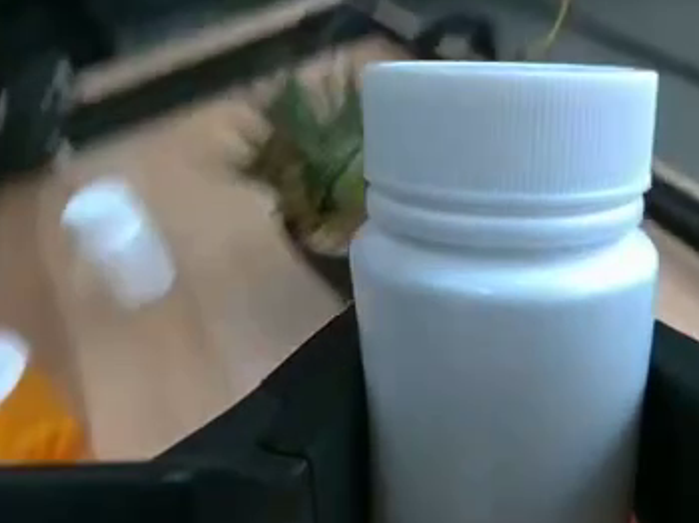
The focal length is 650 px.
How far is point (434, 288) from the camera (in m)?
0.069
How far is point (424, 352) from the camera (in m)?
0.072
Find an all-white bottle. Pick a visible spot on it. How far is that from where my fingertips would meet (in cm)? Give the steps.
Where the fingertips would meet: at (503, 320), depth ~ 10.9 cm
All-white bottle: at (506, 302), depth ~ 6.8 cm
Forward = object depth - fingertip depth = 6.8 - 10.9 = -4.1 cm
Right of the fingertips ~ -0.4 cm
Down from the fingertips ~ -0.9 cm
Straight-line distance = sqrt(forward**2 + right**2 + down**2) = sqrt((-4.1)**2 + (-0.4)**2 + (-0.9)**2) = 4.2 cm
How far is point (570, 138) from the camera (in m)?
0.067
